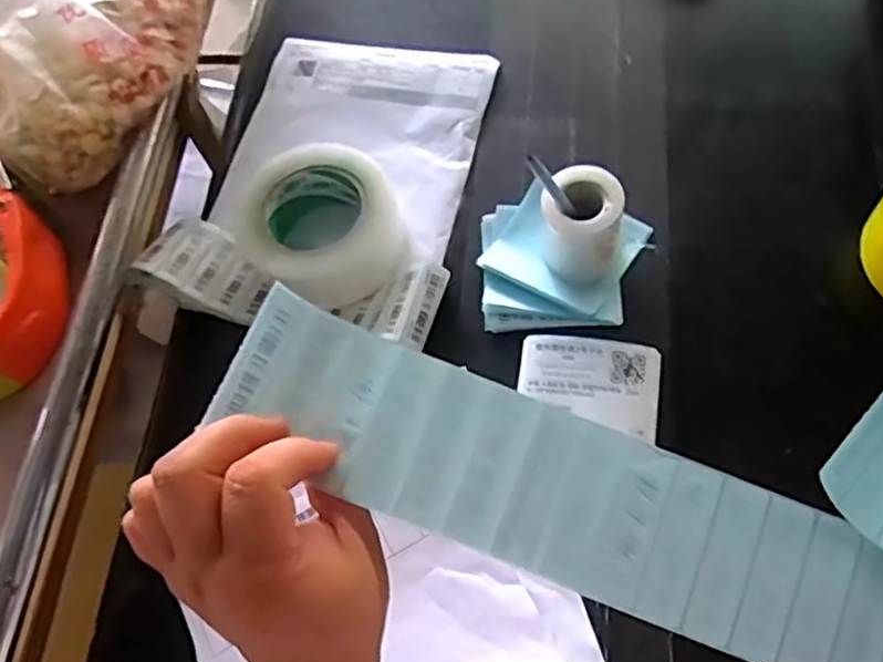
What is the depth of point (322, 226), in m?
0.544
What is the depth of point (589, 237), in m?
0.504
